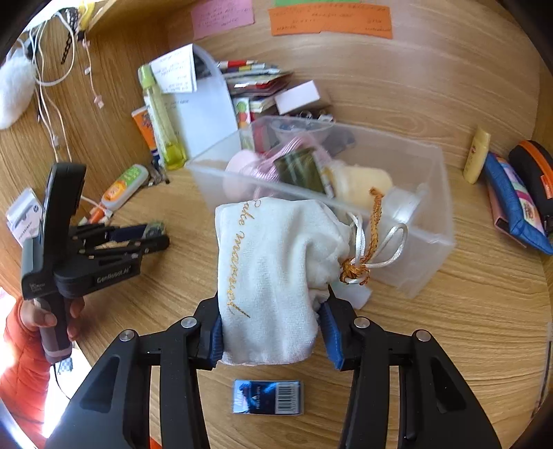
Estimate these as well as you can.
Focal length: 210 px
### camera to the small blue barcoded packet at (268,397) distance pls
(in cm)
The small blue barcoded packet at (268,397) sits about 11.3 centimeters away.

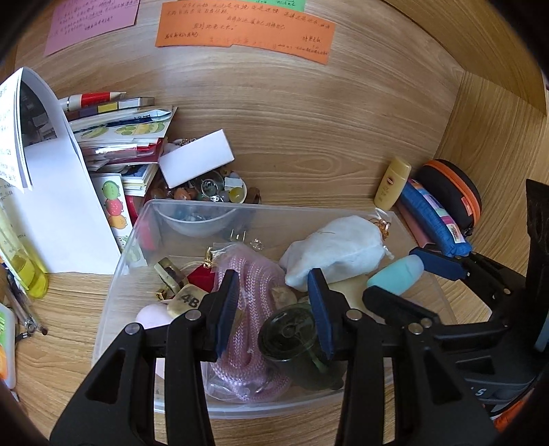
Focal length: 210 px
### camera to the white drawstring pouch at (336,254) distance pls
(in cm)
The white drawstring pouch at (336,254) sits about 12.8 centimeters away.

